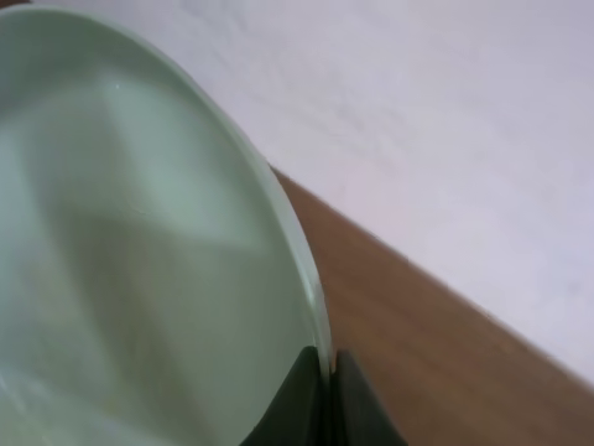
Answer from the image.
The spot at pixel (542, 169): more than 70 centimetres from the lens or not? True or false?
false
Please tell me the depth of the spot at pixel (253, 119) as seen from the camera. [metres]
0.482 metres
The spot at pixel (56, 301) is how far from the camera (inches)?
6.4 inches
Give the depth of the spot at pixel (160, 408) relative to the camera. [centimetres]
14.8 centimetres
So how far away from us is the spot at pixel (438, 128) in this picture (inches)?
15.5 inches
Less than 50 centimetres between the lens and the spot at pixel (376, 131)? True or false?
true
